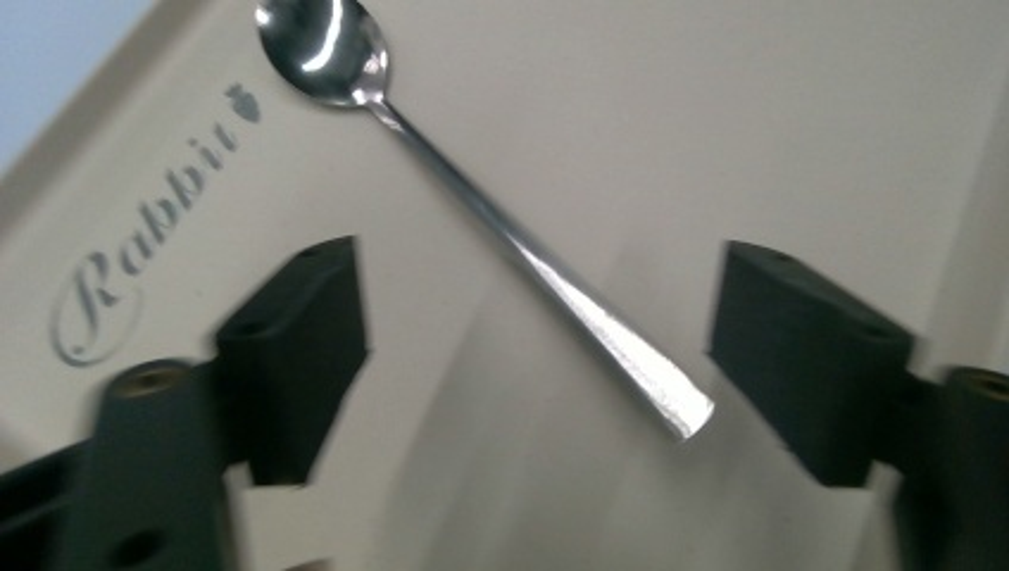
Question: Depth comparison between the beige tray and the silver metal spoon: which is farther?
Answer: the silver metal spoon

